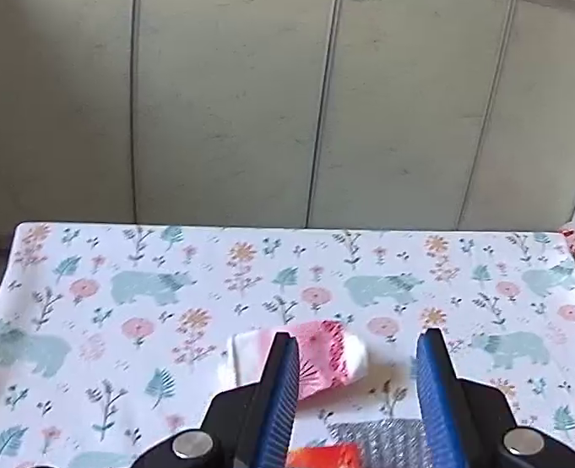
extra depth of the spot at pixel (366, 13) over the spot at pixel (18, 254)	0.585 m
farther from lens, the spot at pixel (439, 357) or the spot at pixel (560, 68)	the spot at pixel (560, 68)
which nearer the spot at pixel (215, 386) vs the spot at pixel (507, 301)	the spot at pixel (215, 386)
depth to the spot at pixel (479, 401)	0.090 m
